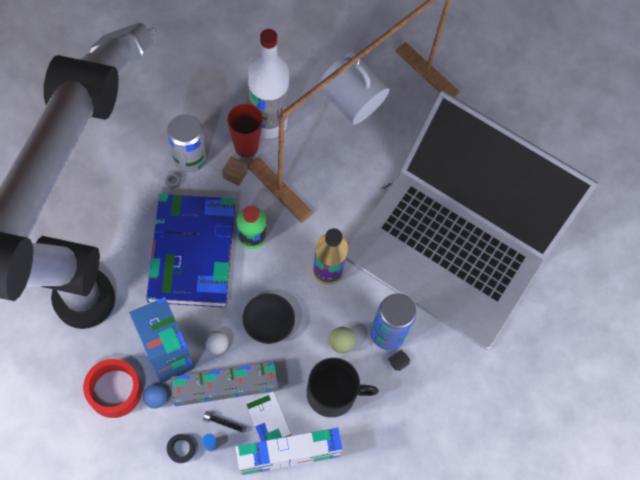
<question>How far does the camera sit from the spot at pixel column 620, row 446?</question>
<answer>~163cm</answer>
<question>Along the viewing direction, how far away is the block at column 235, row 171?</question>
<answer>~175cm</answer>
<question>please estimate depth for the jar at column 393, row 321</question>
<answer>~154cm</answer>
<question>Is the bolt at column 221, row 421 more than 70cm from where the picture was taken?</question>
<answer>Yes</answer>
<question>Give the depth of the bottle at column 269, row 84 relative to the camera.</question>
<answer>~164cm</answer>
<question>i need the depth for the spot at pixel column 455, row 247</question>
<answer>~174cm</answer>
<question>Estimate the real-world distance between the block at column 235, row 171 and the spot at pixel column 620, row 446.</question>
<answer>~88cm</answer>
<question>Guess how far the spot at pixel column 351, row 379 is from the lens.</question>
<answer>~163cm</answer>
